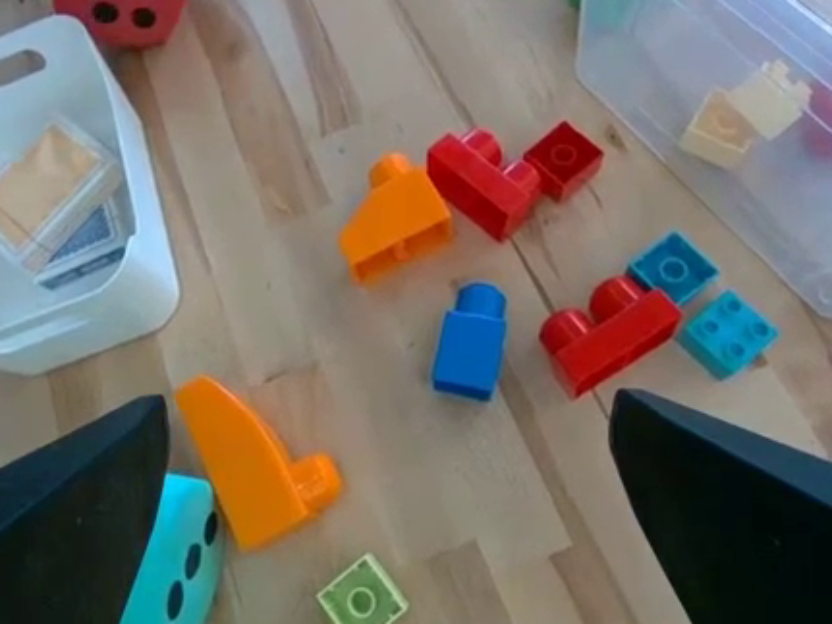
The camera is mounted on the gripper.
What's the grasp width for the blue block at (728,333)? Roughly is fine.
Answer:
About 3 cm, judging by the image.
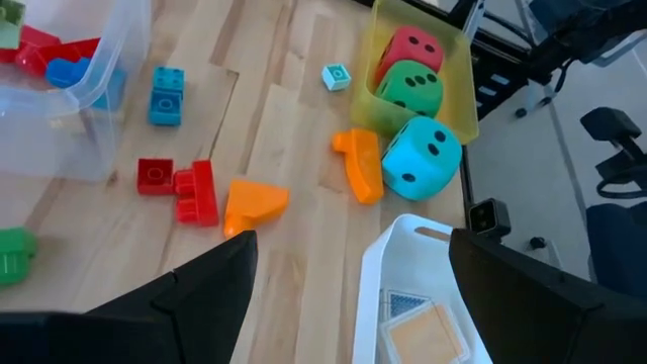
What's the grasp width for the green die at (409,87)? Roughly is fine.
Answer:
About 8 cm, judging by the image.
